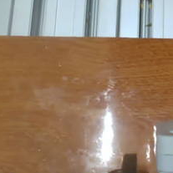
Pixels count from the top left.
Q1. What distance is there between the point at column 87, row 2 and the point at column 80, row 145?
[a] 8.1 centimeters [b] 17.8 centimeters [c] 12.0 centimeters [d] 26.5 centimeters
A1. [c]

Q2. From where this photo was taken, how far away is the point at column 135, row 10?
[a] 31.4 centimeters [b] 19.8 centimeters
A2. [a]

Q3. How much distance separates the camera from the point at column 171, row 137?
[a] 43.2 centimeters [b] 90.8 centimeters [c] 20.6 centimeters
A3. [c]

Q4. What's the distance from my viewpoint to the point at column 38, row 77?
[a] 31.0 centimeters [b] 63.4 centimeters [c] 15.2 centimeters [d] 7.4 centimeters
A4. [a]

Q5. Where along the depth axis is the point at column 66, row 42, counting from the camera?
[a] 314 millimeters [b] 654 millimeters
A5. [a]

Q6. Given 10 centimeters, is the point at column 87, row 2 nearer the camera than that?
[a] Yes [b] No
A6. [b]

